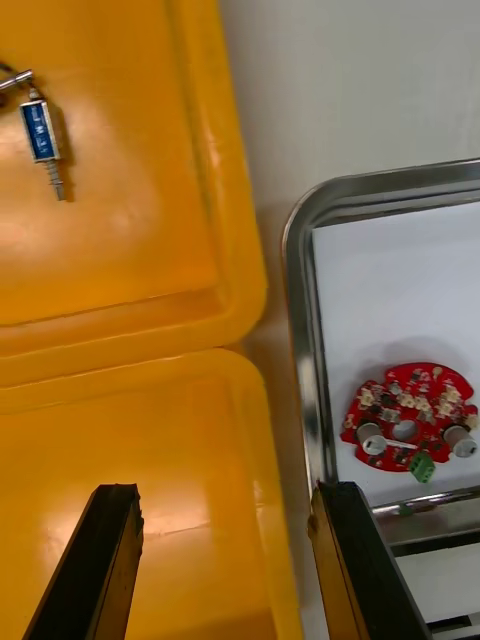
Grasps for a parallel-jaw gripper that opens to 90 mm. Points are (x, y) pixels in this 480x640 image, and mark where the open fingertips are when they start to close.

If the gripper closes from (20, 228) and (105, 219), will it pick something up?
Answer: No

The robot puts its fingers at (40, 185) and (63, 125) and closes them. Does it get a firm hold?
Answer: No

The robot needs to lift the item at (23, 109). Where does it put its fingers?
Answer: [[19, 160], [83, 148]]

